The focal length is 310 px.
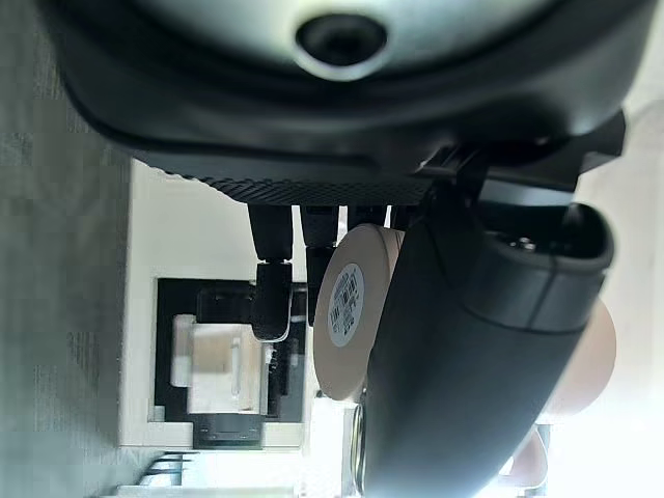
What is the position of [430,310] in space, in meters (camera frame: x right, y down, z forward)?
(0.017, 0.010, 0.064)

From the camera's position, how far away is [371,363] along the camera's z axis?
0.280 feet

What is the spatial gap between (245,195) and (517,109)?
7.1 cm

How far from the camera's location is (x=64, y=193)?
0.942 meters

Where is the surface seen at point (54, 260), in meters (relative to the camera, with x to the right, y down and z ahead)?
(-0.859, -0.005, 0.922)

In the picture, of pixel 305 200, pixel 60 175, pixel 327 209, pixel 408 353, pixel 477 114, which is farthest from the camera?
pixel 60 175

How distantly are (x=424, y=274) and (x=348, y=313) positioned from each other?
0.061 metres

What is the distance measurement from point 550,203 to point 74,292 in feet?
4.316

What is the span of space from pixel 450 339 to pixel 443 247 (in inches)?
0.71

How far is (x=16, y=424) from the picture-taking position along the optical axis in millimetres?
811

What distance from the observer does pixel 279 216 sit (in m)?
0.144

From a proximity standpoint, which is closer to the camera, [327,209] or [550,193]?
[550,193]

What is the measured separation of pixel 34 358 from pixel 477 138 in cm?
124.2

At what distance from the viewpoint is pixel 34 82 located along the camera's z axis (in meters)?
0.813

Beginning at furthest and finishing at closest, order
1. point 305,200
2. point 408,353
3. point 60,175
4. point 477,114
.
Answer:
point 60,175
point 305,200
point 408,353
point 477,114

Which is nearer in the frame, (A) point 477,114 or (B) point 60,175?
(A) point 477,114

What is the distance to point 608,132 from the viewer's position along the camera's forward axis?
0.053 metres

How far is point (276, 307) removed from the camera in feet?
0.505

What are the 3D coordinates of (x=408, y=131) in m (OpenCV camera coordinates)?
(0.010, -0.021, 0.051)

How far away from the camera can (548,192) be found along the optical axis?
5.2cm

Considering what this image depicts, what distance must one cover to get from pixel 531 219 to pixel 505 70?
0.082ft

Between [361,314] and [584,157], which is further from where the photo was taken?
[361,314]

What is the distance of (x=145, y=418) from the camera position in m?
1.171
